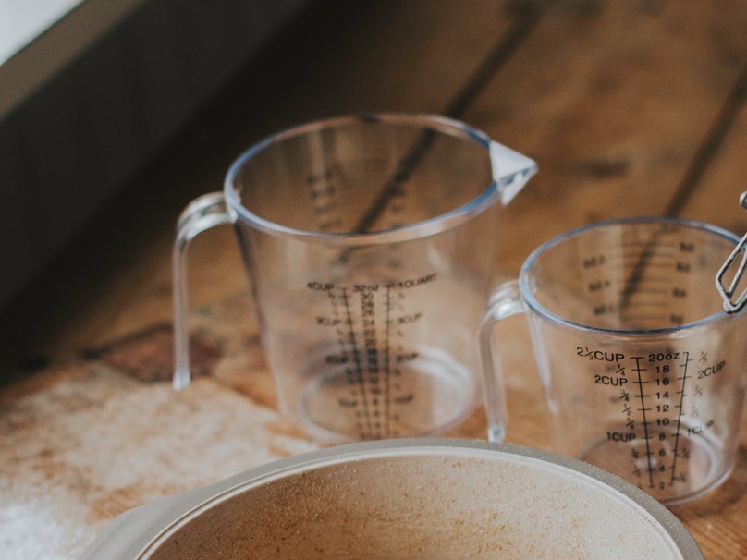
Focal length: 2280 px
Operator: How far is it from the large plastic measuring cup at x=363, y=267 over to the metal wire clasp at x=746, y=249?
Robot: about 263 mm
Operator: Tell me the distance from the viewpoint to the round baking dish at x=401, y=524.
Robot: about 937 mm
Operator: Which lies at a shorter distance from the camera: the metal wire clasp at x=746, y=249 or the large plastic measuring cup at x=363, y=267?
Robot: the metal wire clasp
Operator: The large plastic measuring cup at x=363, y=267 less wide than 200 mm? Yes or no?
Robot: yes
